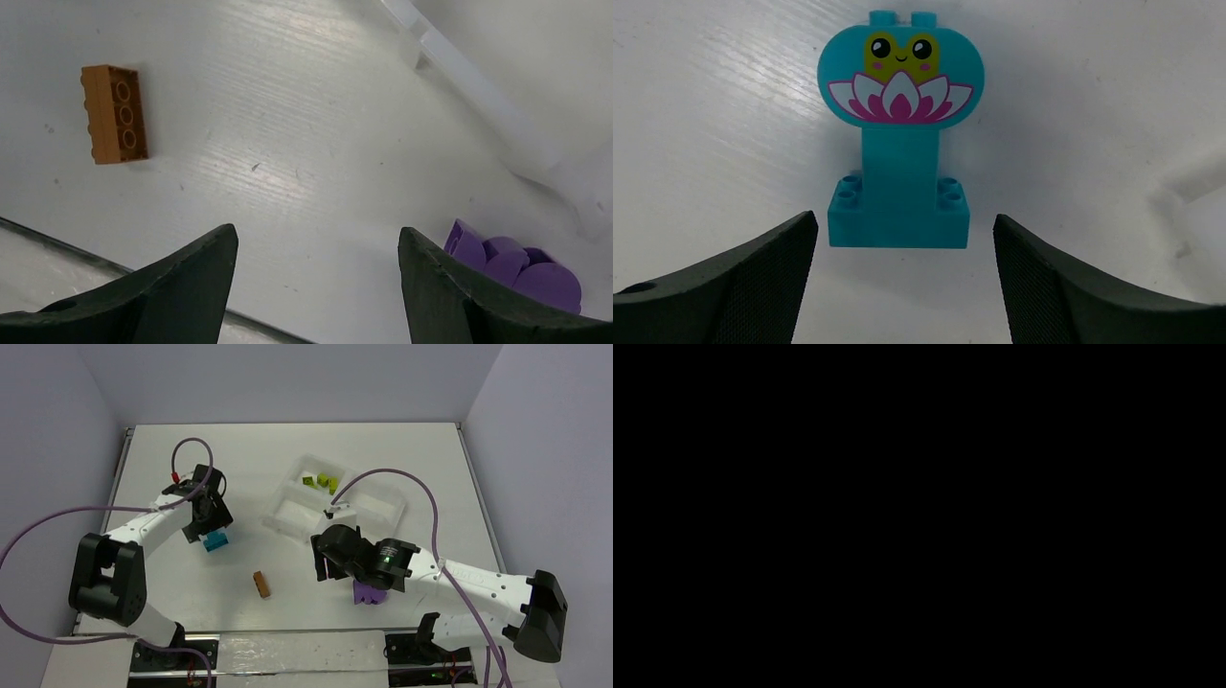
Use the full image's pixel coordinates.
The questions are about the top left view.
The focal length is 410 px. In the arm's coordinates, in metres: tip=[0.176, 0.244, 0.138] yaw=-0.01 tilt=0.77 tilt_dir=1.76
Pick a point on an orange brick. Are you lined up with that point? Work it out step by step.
Orange brick: pixel (115, 113)
Where the gripper would land if it went straight down: (360, 191)
Error right in the picture ≈ -0.159 m
Error up in the picture ≈ 0.052 m
Picture right, in the arm's axes = (cos(yaw), sin(yaw)) = (cos(-0.01), sin(-0.01)) = (1.000, -0.010)
Picture up, in the arm's axes = (-sin(yaw), cos(yaw)) = (0.010, 1.000)
Move = error right × picture right + error up × picture up = -0.159 × (1.000, -0.010) + 0.052 × (0.010, 1.000) = (-0.158, 0.054) m
New position = tip + move = (0.176, 0.244) + (-0.158, 0.054) = (0.018, 0.298) m
Distance to move = √((-0.158)² + 0.054²) = 0.167 m
Lined up (within 0.02 m)? 0.167 ≥ 0.02, so no
